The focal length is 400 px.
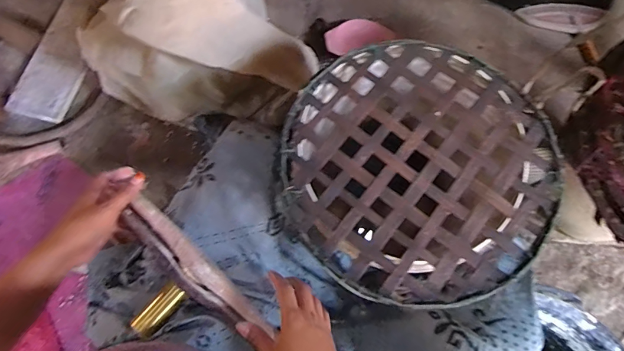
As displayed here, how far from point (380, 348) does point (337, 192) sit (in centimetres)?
23.5

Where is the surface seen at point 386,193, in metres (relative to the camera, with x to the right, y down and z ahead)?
(0.094, 0.022, 0.498)

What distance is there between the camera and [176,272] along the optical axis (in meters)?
0.506

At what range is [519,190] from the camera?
0.506 metres

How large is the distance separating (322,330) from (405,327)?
15.9cm

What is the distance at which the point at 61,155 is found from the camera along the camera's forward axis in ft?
2.909

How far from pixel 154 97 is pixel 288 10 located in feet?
1.488

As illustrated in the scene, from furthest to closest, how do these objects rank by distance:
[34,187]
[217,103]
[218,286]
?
[34,187]
[217,103]
[218,286]

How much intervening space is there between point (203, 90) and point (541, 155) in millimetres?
567

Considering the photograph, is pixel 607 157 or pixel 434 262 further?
pixel 607 157

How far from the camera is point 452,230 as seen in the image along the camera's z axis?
48.8cm

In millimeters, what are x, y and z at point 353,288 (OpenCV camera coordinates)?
(48, 132, 463)

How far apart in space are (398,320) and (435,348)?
0.077 meters

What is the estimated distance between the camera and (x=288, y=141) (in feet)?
1.672

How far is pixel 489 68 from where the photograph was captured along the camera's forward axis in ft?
1.800

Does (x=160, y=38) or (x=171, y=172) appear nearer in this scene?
(x=160, y=38)

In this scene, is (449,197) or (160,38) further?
(160,38)

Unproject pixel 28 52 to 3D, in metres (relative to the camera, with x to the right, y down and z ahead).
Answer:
(-0.693, -0.300, 0.974)

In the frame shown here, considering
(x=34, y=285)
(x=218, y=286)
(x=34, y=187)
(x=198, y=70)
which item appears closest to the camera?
(x=34, y=285)

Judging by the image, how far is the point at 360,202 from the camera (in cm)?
49.2

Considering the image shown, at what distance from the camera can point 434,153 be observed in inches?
20.23

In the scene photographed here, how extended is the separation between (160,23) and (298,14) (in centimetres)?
52.4

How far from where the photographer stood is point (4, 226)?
853 millimetres
